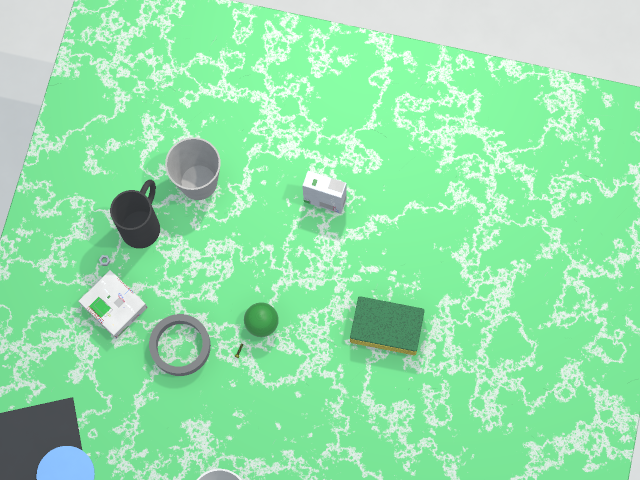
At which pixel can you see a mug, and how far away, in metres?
(136, 216), 2.411 metres

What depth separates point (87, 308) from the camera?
2343mm

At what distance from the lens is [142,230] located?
2.312 metres

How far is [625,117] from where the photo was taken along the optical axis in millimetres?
2450

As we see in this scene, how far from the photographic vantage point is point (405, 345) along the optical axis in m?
2.309

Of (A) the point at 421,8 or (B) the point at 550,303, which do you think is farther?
(A) the point at 421,8

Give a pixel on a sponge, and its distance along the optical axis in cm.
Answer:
(387, 325), 231.8 cm

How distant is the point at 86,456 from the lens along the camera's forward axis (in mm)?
2135

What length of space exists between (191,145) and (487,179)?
1.645 feet

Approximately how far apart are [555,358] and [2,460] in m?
0.891

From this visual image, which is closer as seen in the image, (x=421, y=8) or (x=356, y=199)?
(x=356, y=199)

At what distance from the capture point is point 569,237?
239.4 centimetres

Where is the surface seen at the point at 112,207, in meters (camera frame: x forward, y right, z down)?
(2.305, -0.333, -0.052)

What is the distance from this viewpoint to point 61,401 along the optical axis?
7.095ft

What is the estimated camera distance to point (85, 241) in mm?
2405

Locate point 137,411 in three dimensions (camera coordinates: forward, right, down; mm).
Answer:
(2325, -296, 278)

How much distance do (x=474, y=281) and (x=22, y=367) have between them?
0.756m

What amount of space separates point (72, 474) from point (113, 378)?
24.6 centimetres

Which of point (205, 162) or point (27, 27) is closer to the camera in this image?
point (205, 162)
